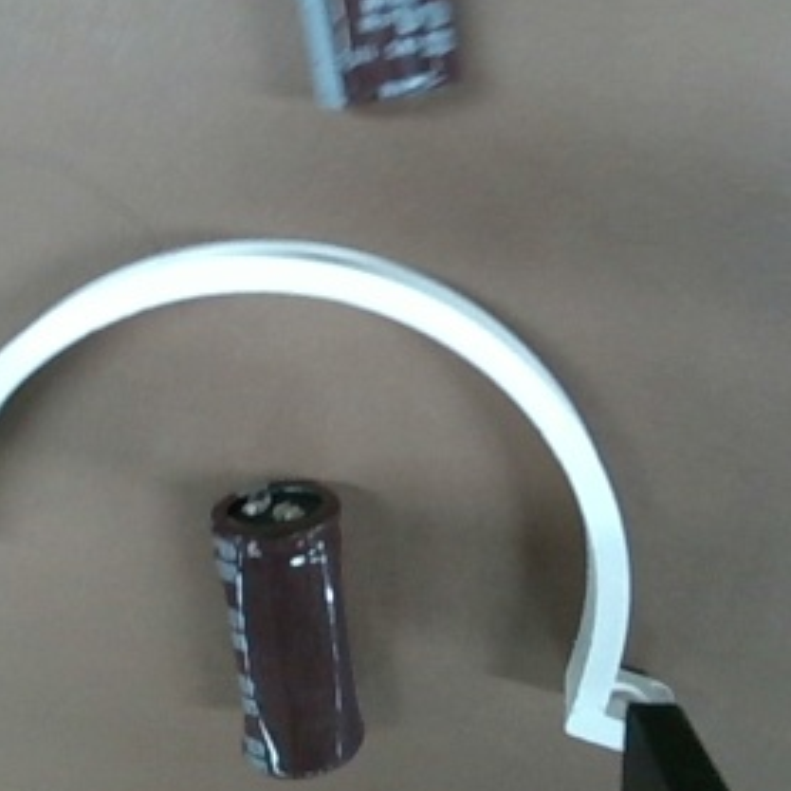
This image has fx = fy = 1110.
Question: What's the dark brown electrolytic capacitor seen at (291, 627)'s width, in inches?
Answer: 1.0 inches, roughly.

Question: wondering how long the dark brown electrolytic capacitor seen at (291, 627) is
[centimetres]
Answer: It comes to about 6.7 centimetres.

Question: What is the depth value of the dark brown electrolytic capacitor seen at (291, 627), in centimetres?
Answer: It's roughly 24.1 centimetres from the lens.

